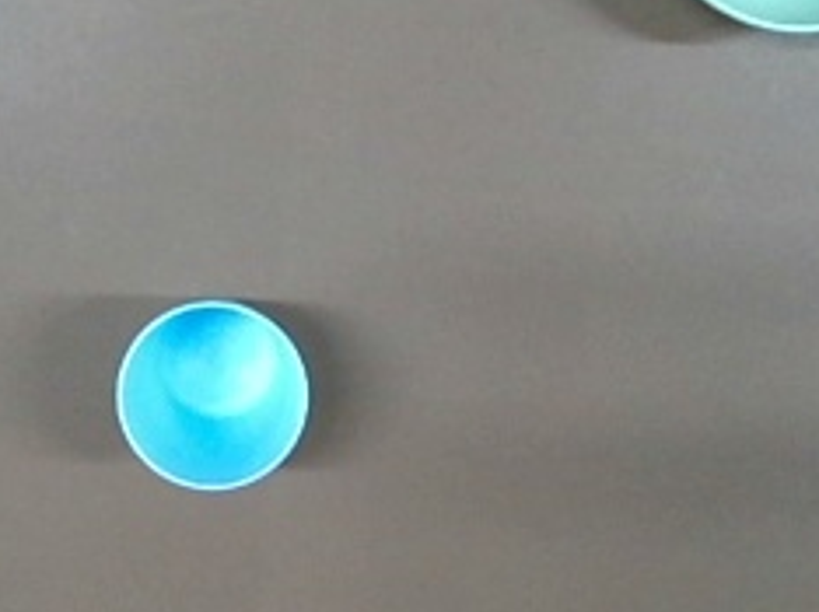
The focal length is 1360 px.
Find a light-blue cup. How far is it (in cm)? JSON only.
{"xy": [215, 386], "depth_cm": 62.6}
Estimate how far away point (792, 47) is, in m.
0.61
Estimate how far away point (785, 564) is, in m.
0.64
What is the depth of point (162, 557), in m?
0.64
